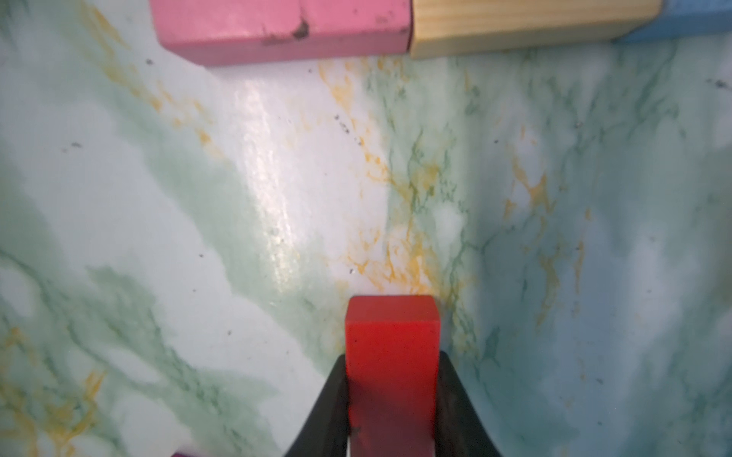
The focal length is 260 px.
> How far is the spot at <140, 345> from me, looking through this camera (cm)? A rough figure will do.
9
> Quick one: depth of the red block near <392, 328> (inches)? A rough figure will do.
3
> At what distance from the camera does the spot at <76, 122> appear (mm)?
77
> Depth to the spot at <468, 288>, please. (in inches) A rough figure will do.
4
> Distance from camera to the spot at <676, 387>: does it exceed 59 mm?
Yes.
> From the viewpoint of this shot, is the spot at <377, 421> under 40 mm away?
No.
